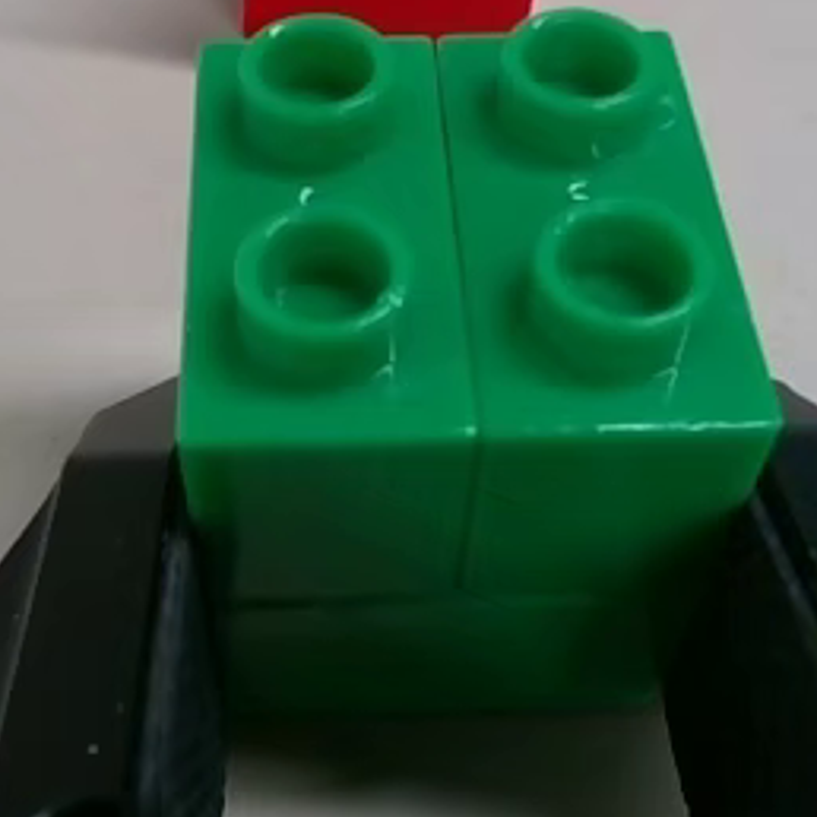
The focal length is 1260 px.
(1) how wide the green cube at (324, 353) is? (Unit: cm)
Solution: about 1.6 centimetres
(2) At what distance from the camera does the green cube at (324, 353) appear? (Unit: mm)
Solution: about 68 millimetres
